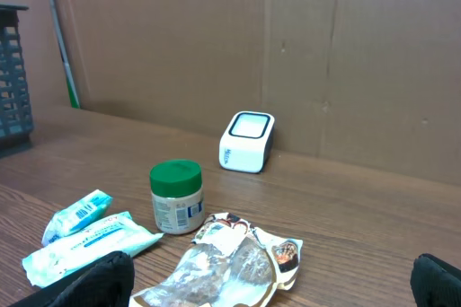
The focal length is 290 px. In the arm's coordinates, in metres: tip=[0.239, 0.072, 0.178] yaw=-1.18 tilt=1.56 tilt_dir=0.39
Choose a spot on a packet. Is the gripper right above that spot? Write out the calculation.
Packet: at (111, 234)
Spot straight below the gripper: below the image
Gap right in the image ~ -0.185 m
Gap up in the image ~ 0.203 m
Image right, in the arm's axes = (cos(yaw), sin(yaw)) = (cos(-1.18), sin(-1.18)) = (0.381, -0.925)
Image up, in the arm's axes = (-sin(yaw), cos(yaw)) = (0.925, 0.381)
Move = gap right * image right + gap up * image up = -0.185 * (0.381, -0.925) + 0.203 * (0.925, 0.381) = (0.117, 0.248) m
New position = tip + move = (0.239, 0.072) + (0.117, 0.248) = (0.356, 0.320) m
Distance to move = sqrt(0.117**2 + 0.248**2) = 0.274 m
Lined up (within 0.02 m)? 0.274 >= 0.02, so no
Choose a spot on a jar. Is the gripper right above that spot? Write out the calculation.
Jar: at (175, 174)
Spot straight below the gripper: below the image
Gap right in the image ~ -0.122 m
Gap up in the image ~ 0.258 m
Image right, in the arm's axes = (cos(yaw), sin(yaw)) = (cos(-1.18), sin(-1.18)) = (0.381, -0.925)
Image up, in the arm's axes = (-sin(yaw), cos(yaw)) = (0.925, 0.381)
Move = gap right * image right + gap up * image up = -0.122 * (0.381, -0.925) + 0.258 * (0.925, 0.381) = (0.192, 0.211) m
New position = tip + move = (0.239, 0.072) + (0.192, 0.211) = (0.431, 0.283) m
Distance to move = sqrt(0.192**2 + 0.211**2) = 0.285 m
Lined up (within 0.02 m)? 0.285 >= 0.02, so no
